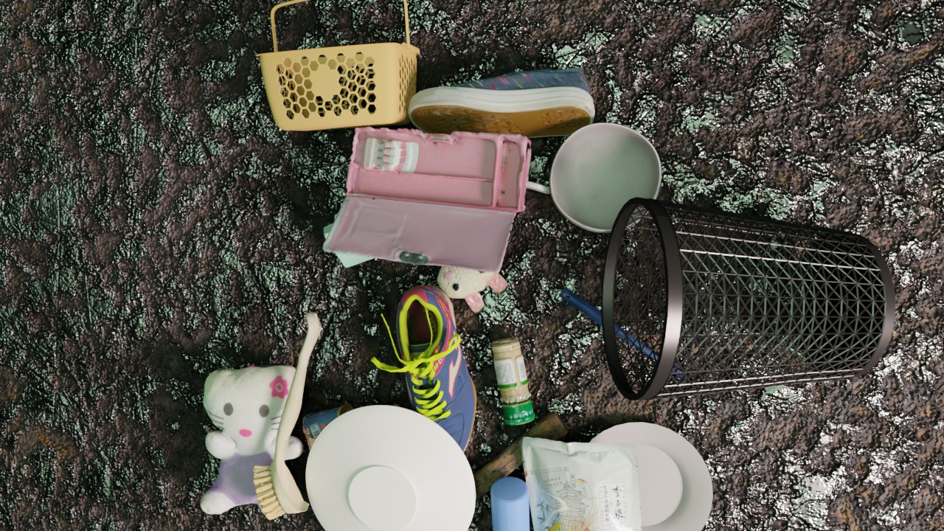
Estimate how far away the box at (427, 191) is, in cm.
81.5
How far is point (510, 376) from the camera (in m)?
0.859
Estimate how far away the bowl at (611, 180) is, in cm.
83.9
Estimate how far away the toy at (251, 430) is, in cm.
92.6
